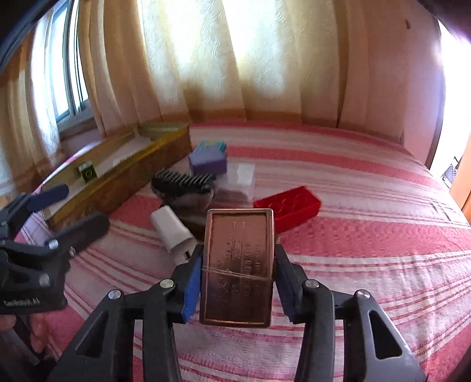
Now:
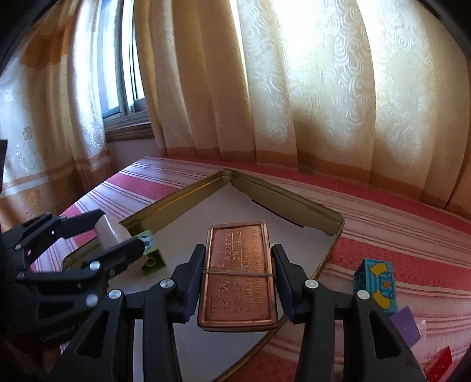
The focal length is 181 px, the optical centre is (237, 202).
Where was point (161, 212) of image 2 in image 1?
[96, 153]
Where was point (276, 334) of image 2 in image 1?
[143, 185]
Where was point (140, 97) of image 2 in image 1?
[84, 98]
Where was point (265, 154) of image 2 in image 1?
[168, 116]
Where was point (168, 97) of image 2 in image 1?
[103, 92]
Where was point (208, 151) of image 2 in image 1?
[132, 125]
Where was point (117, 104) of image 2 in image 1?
[67, 108]
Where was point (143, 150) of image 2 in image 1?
[89, 138]
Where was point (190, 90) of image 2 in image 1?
[117, 84]
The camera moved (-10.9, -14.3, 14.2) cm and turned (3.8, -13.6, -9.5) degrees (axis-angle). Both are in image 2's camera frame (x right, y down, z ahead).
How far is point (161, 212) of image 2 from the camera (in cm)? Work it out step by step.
In image 1: (96, 153)
Lens distortion: too large to triangulate
Depth by eye ≈ 22.8 cm
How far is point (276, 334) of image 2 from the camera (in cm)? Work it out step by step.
In image 1: (143, 185)
Lens distortion: too large to triangulate
Depth by eye ≈ 12.8 cm
